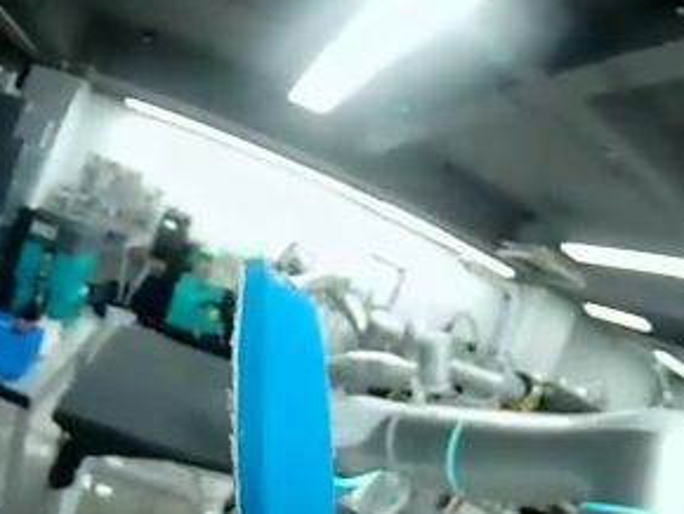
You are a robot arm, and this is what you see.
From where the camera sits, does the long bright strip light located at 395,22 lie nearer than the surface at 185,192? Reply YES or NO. YES
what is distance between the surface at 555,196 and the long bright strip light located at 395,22 Around 3.0m
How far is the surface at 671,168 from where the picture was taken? Around 3.0m
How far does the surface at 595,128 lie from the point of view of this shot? Around 2.9m
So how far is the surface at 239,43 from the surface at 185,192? Around 1.6m
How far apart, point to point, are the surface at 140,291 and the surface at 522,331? Around 4.1m
